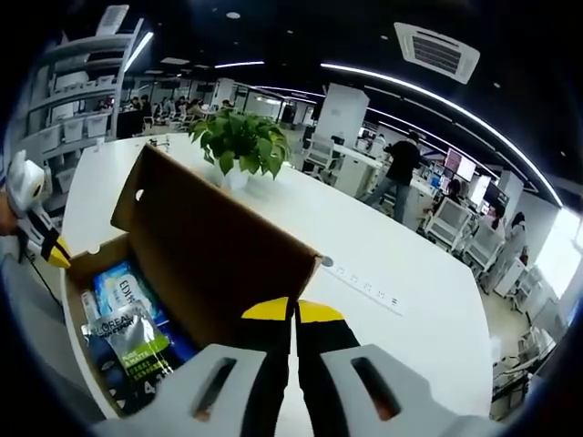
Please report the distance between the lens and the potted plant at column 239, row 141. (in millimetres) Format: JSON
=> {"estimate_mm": 567}
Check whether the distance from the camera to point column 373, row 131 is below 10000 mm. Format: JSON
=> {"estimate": true}
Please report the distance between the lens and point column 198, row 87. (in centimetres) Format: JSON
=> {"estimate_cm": 494.2}
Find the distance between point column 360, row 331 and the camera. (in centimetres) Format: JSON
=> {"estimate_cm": 31.7}
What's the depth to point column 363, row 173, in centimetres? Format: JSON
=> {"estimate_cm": 289.3}
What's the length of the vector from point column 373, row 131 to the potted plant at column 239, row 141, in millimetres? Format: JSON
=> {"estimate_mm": 6021}
